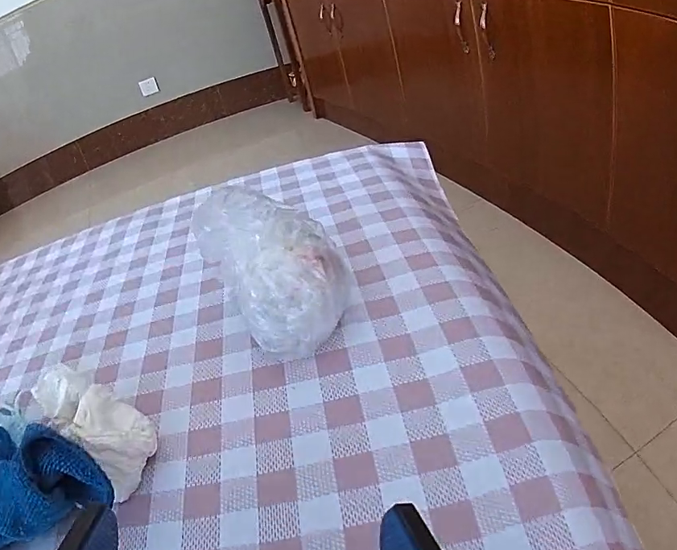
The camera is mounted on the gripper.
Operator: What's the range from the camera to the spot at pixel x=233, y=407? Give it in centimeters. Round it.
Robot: 20 cm
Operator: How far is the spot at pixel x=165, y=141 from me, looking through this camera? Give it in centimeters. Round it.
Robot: 240 cm
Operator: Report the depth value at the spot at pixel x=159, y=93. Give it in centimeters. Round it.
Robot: 230 cm
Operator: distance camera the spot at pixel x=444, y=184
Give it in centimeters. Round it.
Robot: 138 cm
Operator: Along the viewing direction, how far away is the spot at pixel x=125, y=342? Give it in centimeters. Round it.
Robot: 25 cm
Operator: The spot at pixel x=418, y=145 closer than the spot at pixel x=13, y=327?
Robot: no
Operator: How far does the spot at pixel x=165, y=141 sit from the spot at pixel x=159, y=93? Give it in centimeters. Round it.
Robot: 26 cm
